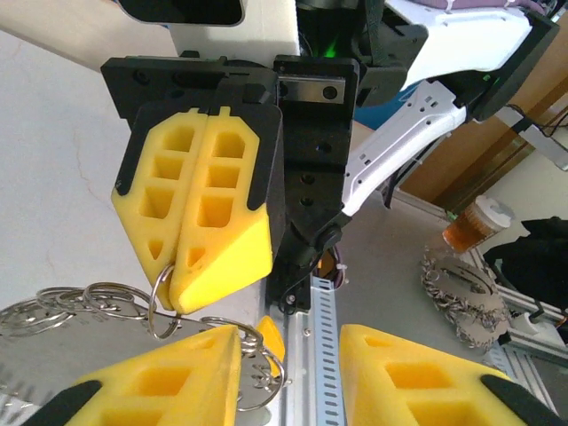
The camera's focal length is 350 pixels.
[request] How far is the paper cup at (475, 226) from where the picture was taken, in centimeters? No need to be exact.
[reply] Maybe 78 cm.
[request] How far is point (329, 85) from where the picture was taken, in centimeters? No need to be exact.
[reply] Maybe 14 cm.
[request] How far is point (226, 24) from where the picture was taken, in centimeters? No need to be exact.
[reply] Maybe 12 cm.
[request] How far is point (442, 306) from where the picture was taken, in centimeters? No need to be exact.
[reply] Maybe 65 cm.
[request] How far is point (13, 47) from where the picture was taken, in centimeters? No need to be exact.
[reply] Maybe 60 cm.
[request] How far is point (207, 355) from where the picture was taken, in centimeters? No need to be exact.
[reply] Maybe 7 cm.
